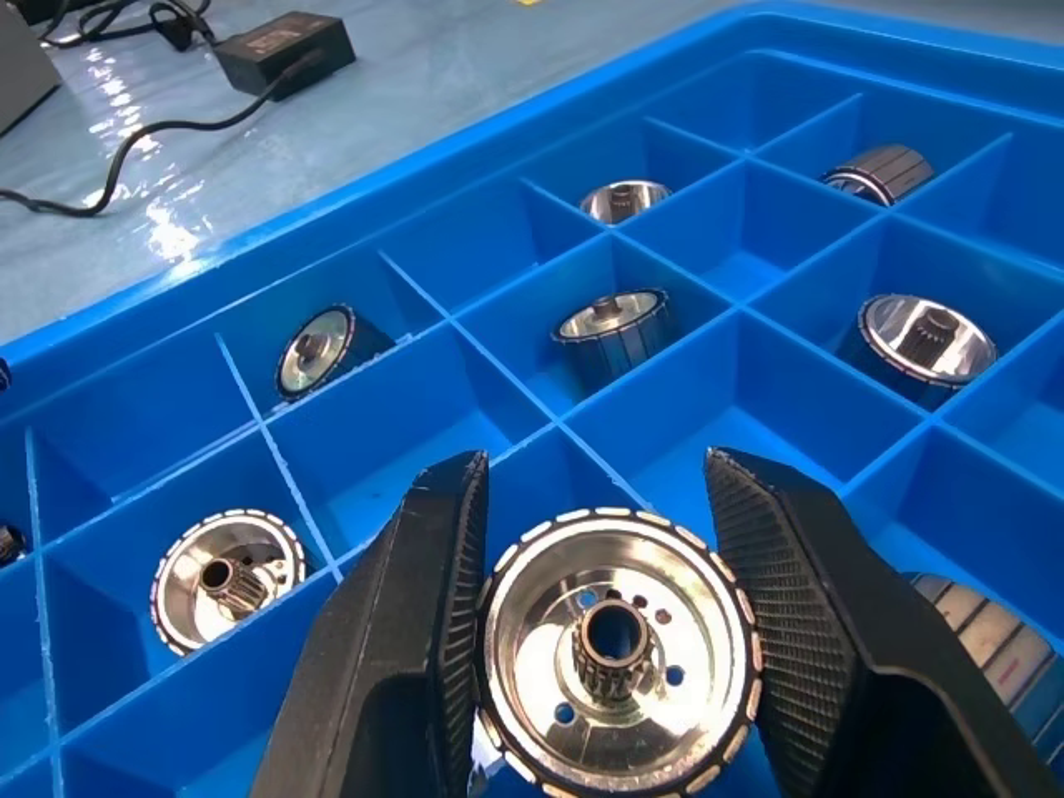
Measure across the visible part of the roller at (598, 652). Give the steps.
True span: about 3.4 cm
Endpoints: (483, 648), (761, 659)
Apparent span = sqrt((761 - 483)^2 + (659 - 648)^2) = 278 px
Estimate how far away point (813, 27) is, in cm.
21.3
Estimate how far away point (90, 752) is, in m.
0.12
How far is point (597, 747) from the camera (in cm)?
7.8
